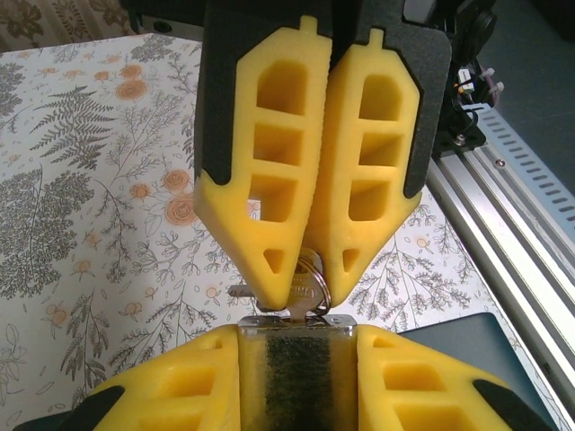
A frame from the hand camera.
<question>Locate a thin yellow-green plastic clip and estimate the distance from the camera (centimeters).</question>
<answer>Thin yellow-green plastic clip not visible</answer>
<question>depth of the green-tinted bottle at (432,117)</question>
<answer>Not in this picture</answer>
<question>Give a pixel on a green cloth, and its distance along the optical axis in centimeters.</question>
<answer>No green cloth in this image</answer>
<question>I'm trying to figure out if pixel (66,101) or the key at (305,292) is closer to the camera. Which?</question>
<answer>The key at (305,292)</answer>
